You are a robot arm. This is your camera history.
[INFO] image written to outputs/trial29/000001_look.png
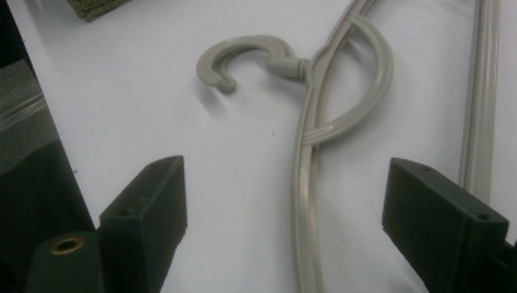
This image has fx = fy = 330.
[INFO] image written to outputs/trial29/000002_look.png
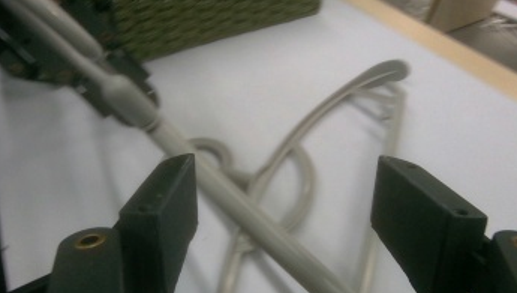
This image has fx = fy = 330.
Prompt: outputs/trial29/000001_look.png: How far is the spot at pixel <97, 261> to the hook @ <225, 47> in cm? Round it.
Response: roughly 23cm

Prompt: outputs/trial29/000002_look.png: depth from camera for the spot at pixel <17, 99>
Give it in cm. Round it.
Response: Somewhere near 33cm.

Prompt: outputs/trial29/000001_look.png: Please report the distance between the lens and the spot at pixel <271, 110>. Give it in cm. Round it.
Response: 23cm or so.

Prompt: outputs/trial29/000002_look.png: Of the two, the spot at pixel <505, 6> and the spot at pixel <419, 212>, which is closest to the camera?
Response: the spot at pixel <419, 212>

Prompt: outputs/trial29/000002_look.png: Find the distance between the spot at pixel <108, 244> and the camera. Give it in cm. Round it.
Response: 6cm, roughly.

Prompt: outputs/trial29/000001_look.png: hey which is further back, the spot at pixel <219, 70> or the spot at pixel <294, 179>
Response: The spot at pixel <219, 70> is farther.

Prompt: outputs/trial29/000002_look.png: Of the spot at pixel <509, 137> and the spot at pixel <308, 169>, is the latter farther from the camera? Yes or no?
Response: No.

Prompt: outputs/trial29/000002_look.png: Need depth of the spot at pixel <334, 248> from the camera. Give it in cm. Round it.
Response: 24cm from the camera.

